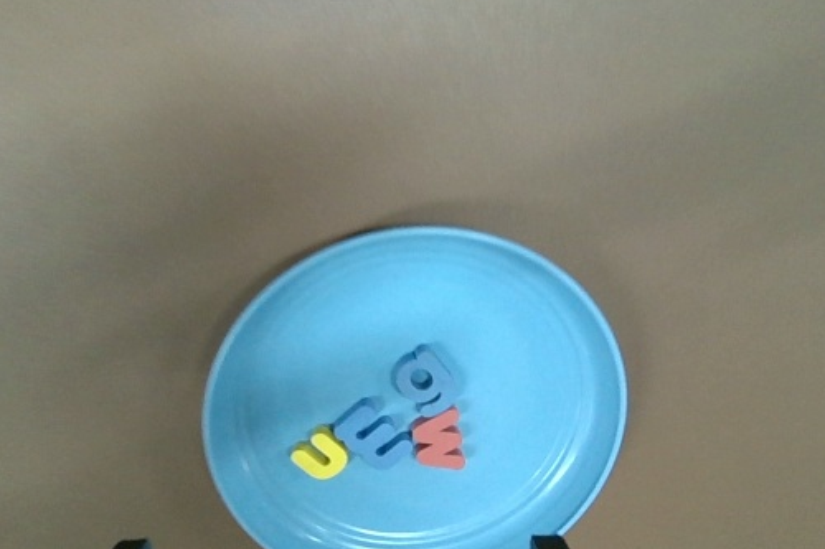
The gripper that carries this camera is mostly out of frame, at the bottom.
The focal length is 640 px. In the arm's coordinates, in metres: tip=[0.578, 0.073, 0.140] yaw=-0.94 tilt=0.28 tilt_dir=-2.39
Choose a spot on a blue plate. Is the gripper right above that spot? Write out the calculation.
Blue plate: pixel (523, 340)
Spot straight below the gripper: (348, 325)
Error right in the image ~ 0.083 m
Error up in the image ~ -0.011 m
Image right, in the arm's axes = (cos(yaw), sin(yaw)) = (cos(-0.94), sin(-0.94)) = (0.590, -0.808)
Image up, in the arm's axes = (-sin(yaw), cos(yaw)) = (0.808, 0.590)
Move = error right * image right + error up * image up = 0.083 * (0.590, -0.808) + (-0.011) * (0.808, 0.590) = (0.040, -0.074) m
Target = tip + move = (0.578, 0.073) + (0.040, -0.074) = (0.618, -0.001) m
Distance to move = sqrt(0.040**2 + (-0.074)**2) = 0.084 m
Lined up (within 0.02 m)? 0.084 >= 0.02, so no
